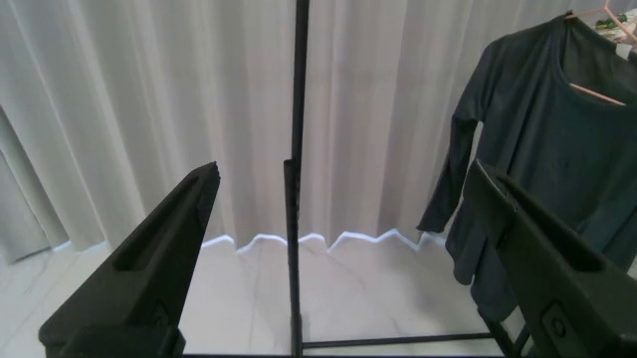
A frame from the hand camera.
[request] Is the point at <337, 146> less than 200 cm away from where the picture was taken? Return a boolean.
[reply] True
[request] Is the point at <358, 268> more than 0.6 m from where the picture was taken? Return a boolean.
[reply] True
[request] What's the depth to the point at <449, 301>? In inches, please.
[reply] 49.4 in
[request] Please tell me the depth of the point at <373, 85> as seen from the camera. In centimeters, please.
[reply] 119.7 cm
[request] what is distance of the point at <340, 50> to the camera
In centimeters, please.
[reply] 112.8 cm
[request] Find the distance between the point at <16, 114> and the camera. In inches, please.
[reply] 44.1 in
